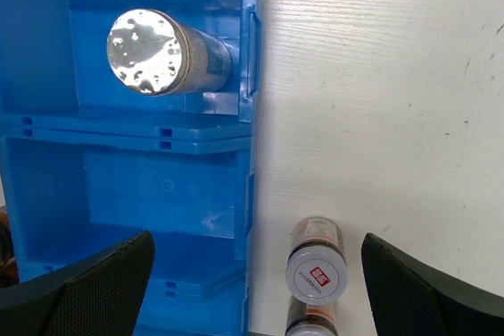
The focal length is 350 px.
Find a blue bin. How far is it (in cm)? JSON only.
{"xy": [103, 162], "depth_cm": 44.1}
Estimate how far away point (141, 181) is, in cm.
44.2
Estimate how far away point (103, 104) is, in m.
0.417
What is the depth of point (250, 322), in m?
0.488
